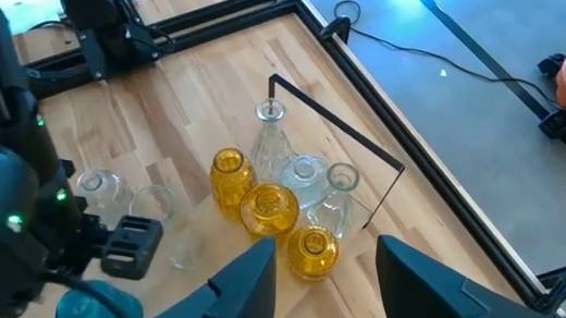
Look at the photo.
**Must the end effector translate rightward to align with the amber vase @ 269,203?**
No

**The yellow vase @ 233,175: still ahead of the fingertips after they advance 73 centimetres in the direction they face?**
No

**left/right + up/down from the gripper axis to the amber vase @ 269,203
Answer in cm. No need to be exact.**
left: 4 and down: 10

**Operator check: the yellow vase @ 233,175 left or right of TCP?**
left

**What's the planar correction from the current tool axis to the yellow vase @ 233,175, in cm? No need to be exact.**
left: 8 and down: 8

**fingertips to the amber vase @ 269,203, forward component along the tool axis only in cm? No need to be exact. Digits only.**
29

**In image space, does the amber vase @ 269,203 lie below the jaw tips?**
No

